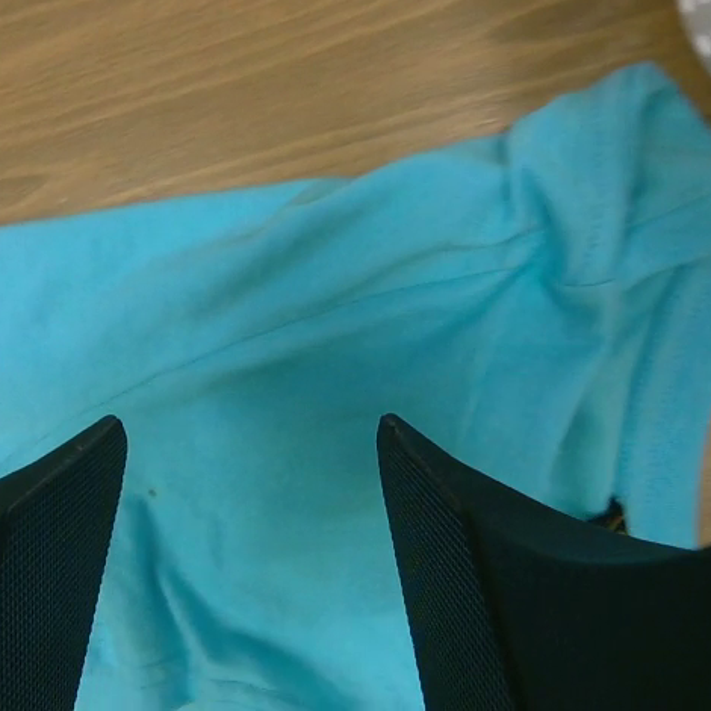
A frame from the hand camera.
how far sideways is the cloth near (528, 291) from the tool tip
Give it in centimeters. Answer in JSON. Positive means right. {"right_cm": 8.2}
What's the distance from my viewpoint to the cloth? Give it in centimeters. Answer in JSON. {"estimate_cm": 17.4}
